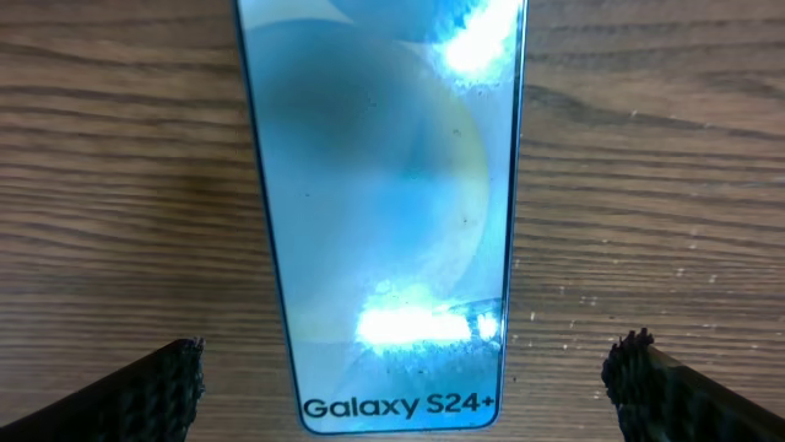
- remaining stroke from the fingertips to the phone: 0.036 m
